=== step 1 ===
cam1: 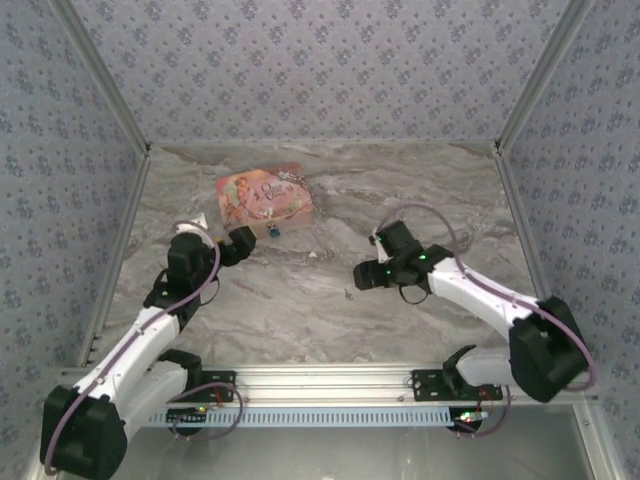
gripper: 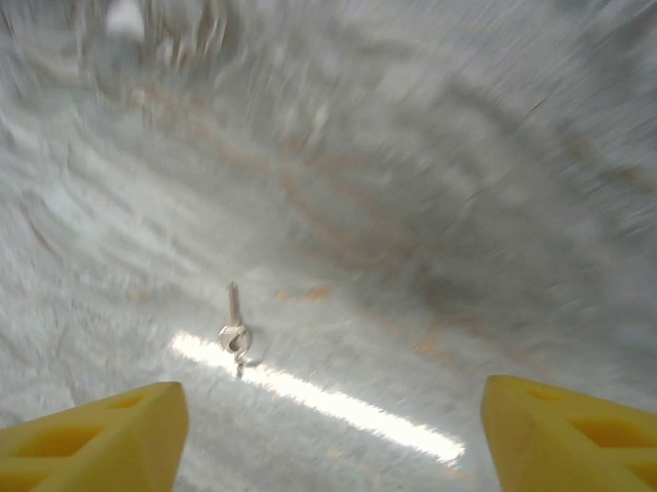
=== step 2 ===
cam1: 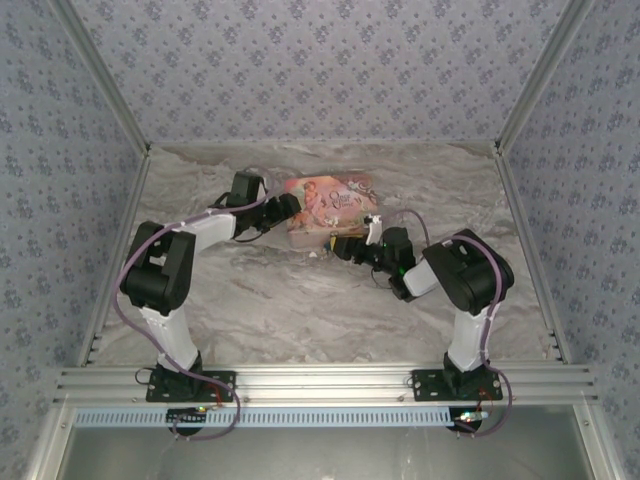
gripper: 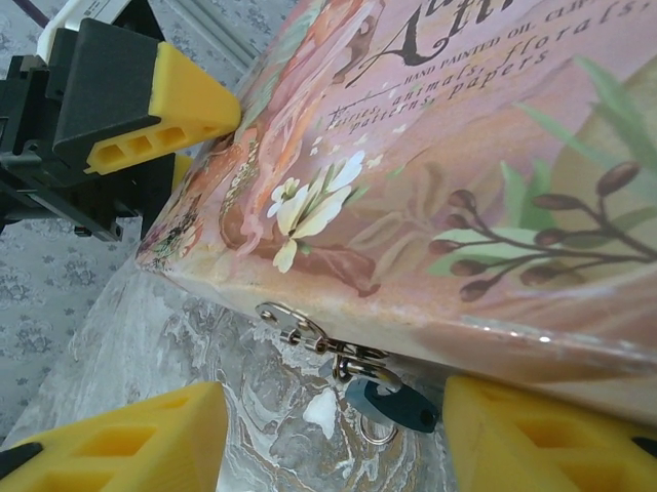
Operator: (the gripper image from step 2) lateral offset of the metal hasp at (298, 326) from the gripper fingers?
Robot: left by 8 millimeters
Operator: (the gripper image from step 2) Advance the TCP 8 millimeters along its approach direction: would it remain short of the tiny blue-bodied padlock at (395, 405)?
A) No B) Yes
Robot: B
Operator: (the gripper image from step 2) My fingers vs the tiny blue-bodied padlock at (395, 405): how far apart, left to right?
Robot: right by 19 millimeters
